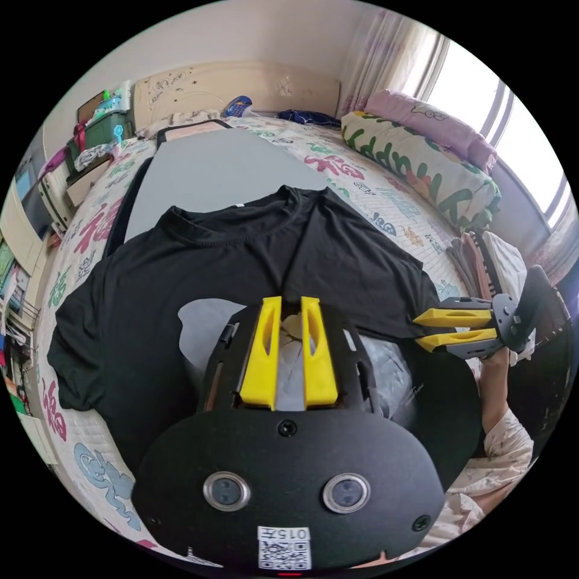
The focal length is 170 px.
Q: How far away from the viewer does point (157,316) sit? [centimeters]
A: Close to 18.8 centimeters.
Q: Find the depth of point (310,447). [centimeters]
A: 4.0 centimeters, roughly.
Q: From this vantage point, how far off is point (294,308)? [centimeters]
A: Its depth is about 22.3 centimeters.
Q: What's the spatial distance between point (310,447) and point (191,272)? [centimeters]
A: About 25.5 centimeters, straight-line.
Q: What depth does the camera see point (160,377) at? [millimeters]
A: 157 millimeters or so.
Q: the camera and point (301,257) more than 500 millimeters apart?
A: no
